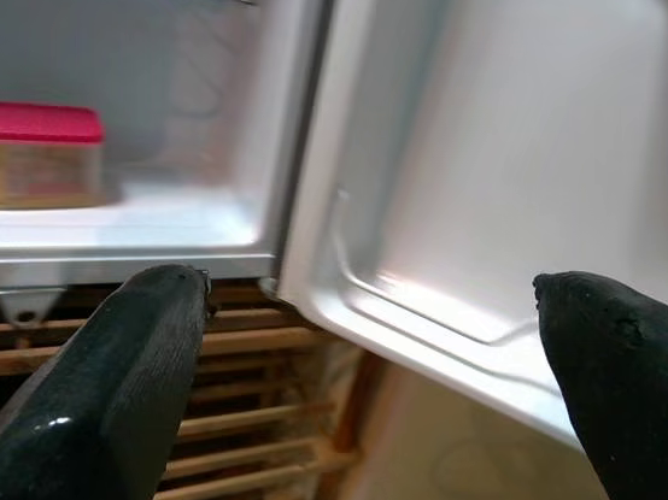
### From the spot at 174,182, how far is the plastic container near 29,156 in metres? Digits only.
0.146

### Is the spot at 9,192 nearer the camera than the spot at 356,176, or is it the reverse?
spot at 356,176

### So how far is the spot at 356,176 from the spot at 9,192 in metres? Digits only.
0.275

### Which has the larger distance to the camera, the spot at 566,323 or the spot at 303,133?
spot at 303,133

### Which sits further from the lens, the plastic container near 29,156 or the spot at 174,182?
spot at 174,182

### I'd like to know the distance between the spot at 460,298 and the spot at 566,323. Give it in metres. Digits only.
0.225

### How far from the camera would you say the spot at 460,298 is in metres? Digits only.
0.311

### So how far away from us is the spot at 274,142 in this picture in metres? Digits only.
0.385

